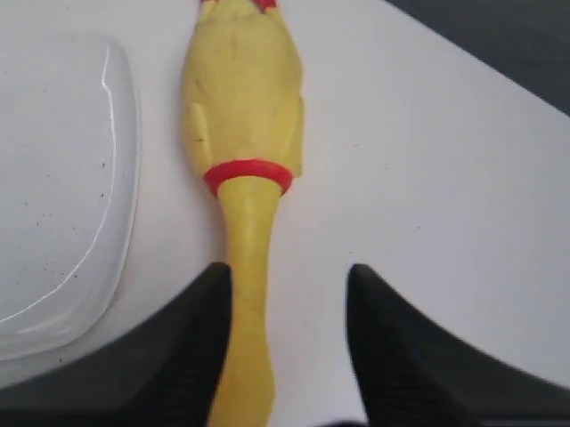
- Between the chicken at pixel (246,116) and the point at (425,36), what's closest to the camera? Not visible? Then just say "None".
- The chicken at pixel (246,116)
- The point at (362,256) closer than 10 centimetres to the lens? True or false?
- False
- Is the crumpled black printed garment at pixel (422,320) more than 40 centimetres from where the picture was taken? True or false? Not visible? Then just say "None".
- None
